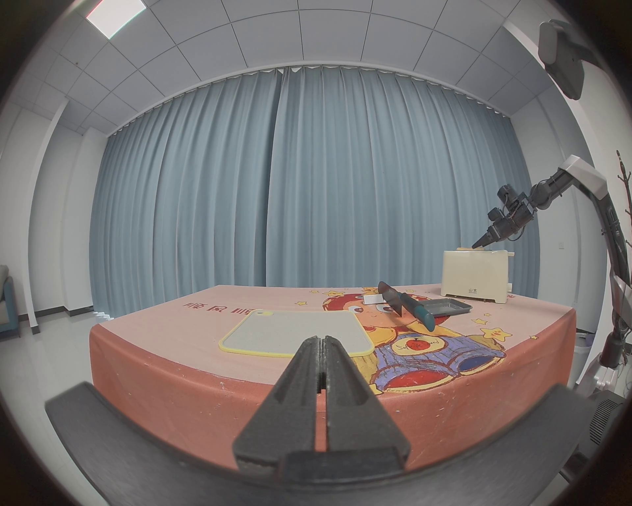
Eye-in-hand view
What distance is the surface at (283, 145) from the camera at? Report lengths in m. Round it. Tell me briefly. The estimated depth of the surface at (283, 145) from the camera is 1.2 m.
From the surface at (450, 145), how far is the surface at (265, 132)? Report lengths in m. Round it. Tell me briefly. The Euclidean distance from the surface at (450, 145) to the surface at (265, 132) measures 1.7 m.
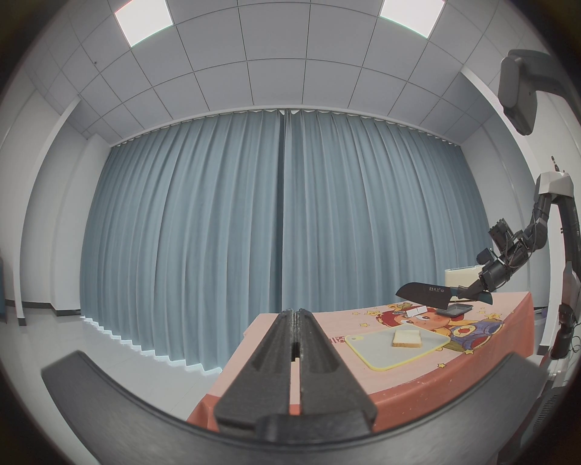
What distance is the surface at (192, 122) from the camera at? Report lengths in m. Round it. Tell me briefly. The estimated depth of the surface at (192, 122) from the camera is 1.7 m.
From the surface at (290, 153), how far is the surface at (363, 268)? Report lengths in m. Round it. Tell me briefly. The Euclidean distance from the surface at (290, 153) to the surface at (363, 268) measures 1.3 m.
